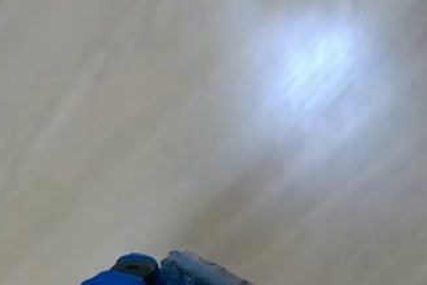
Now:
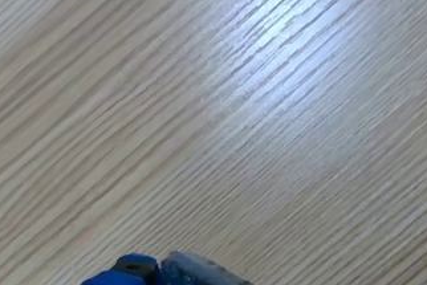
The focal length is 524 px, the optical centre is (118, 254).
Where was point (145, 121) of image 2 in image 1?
out of view
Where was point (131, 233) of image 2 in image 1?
out of view
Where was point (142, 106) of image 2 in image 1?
out of view
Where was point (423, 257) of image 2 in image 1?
out of view
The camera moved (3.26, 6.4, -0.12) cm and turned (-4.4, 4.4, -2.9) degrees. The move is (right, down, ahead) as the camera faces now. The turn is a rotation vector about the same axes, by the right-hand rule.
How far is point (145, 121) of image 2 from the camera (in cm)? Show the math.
Match in image 1: out of view, so can't triangulate
Depth by eye ≈ 17.7 cm
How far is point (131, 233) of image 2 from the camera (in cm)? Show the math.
Match in image 1: out of view, so can't triangulate
Depth by eye ≈ 17.2 cm
